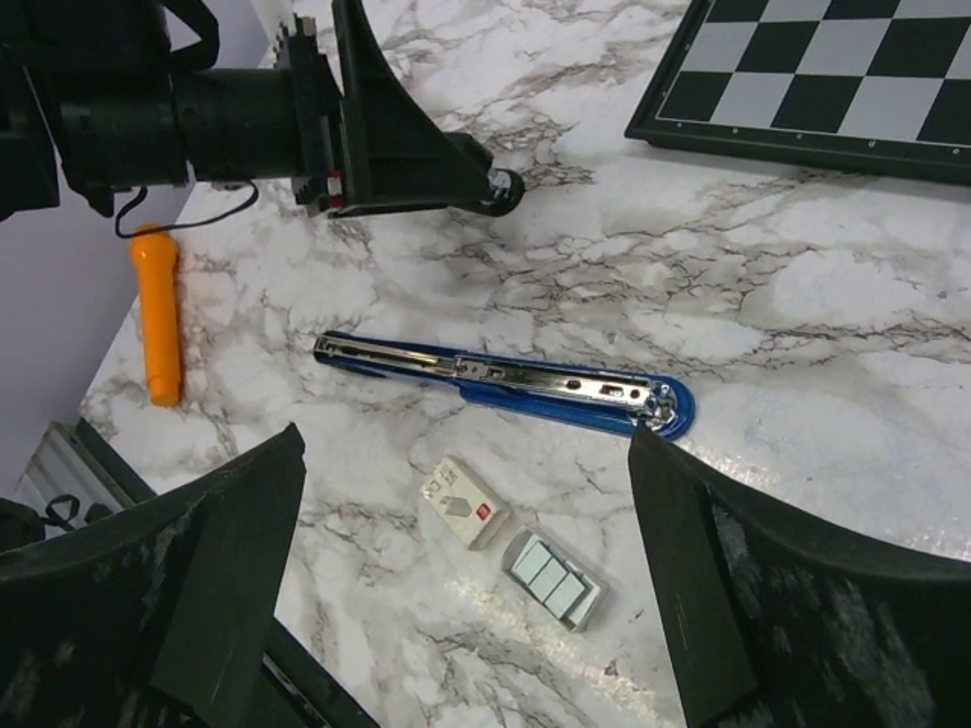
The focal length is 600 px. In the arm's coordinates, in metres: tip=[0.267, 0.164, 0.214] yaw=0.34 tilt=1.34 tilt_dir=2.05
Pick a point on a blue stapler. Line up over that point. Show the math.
Blue stapler: at (604, 401)
Where the gripper would land: (677, 544)
Gap right in the picture: about -0.022 m
Gap up in the picture: about 0.075 m
Picture right, in the arm's axes = (cos(yaw), sin(yaw)) = (cos(0.34), sin(0.34)) = (0.943, 0.333)
Picture up, in the arm's axes = (-sin(yaw), cos(yaw)) = (-0.333, 0.943)
Move = gap right * picture right + gap up * picture up = -0.022 * (0.943, 0.333) + 0.075 * (-0.333, 0.943) = (-0.046, 0.063) m
Goal = tip + move = (0.267, 0.164) + (-0.046, 0.063) = (0.221, 0.227) m
Length of the move = sqrt((-0.046)^2 + 0.063^2) = 0.078 m
Lined up to begin with (within 0.02 m)? 0.078 >= 0.02, so no
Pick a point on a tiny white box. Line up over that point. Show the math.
Tiny white box: at (466, 504)
Where the gripper would land: (677, 544)
Gap right in the picture: about -0.119 m
Gap up in the picture: about 0.032 m
Picture right, in the arm's axes = (cos(yaw), sin(yaw)) = (cos(0.34), sin(0.34)) = (0.943, 0.333)
Picture up, in the arm's axes = (-sin(yaw), cos(yaw)) = (-0.333, 0.943)
Move = gap right * picture right + gap up * picture up = -0.119 * (0.943, 0.333) + 0.032 * (-0.333, 0.943) = (-0.123, -0.009) m
Goal = tip + move = (0.267, 0.164) + (-0.123, -0.009) = (0.144, 0.155) m
Length of the move = sqrt((-0.123)^2 + (-0.009)^2) = 0.123 m
Lined up to begin with (within 0.02 m)? 0.123 >= 0.02, so no
